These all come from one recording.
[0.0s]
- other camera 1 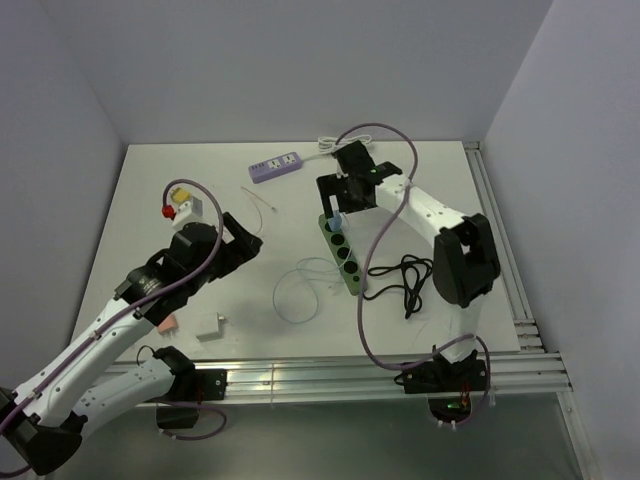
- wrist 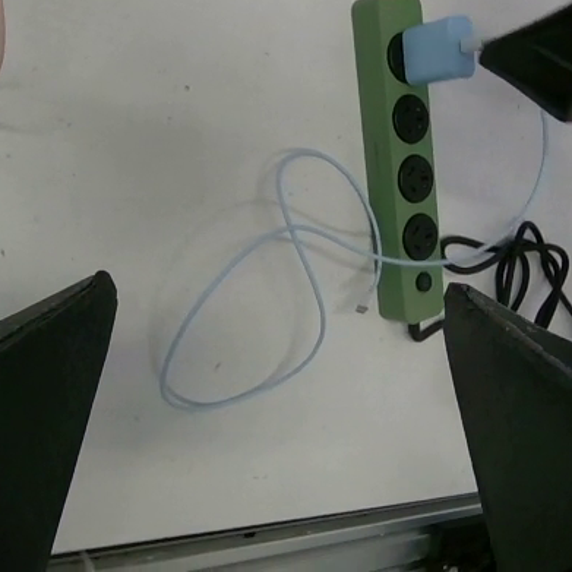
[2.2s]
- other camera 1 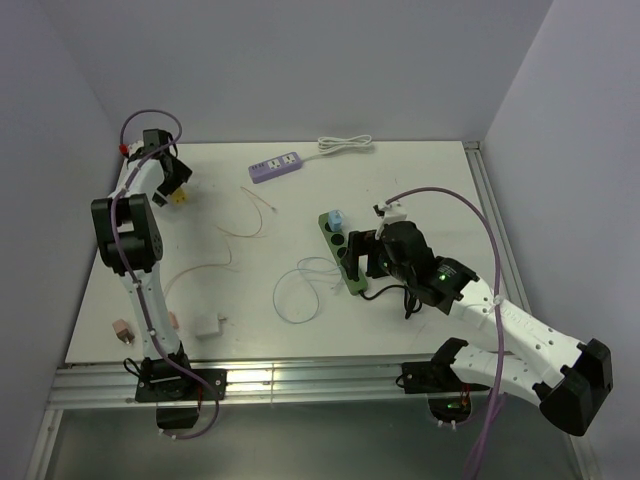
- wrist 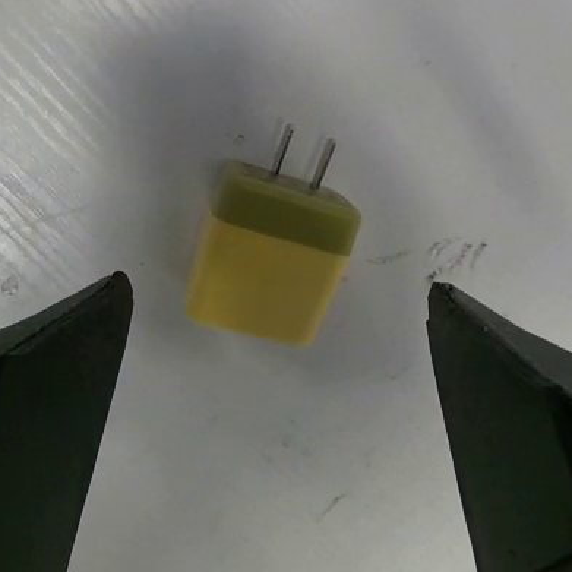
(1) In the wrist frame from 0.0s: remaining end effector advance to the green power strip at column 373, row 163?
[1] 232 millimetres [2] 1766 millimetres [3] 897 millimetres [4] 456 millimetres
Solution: [1]
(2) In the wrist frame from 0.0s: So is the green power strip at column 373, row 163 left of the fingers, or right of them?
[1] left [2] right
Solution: [2]
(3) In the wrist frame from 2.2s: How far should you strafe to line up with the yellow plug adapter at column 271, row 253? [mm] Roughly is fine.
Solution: left 2 millimetres
